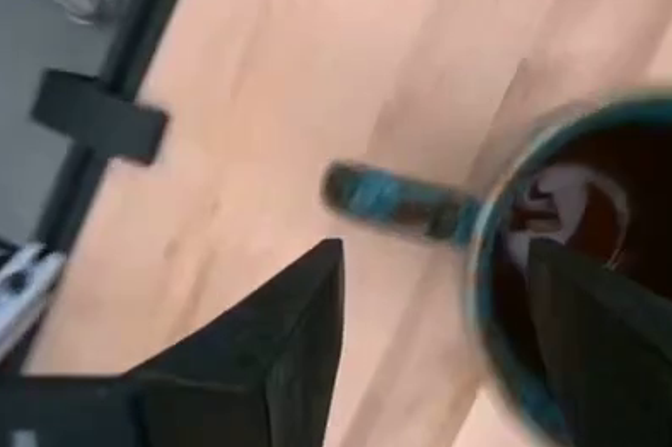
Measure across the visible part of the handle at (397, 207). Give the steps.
True span ≈ 1.4 cm
Edge pixels: (392, 228), (406, 178)
Apparent span = √((406 − 392)² + (228 − 178)²) = 52 px
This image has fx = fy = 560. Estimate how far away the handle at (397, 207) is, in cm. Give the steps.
Depth = focal length × true span ÷ apparent span = 560 × 1.4 ÷ 52 = 15.1 cm
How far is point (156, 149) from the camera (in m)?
0.25
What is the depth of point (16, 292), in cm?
24.2
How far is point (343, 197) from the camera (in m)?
0.15
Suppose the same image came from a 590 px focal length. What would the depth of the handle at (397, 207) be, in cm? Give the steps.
Depth = focal length × true span ÷ apparent span = 590 × 1.4 ÷ 52 = 15.9 cm
